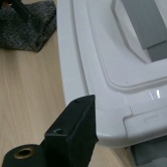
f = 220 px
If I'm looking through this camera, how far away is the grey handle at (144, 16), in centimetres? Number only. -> 17.6
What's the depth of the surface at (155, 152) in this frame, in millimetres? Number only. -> 150
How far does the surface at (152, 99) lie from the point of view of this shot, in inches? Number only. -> 6.1
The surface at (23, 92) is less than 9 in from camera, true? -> No
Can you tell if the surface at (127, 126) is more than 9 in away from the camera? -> No
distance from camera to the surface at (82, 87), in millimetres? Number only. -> 174
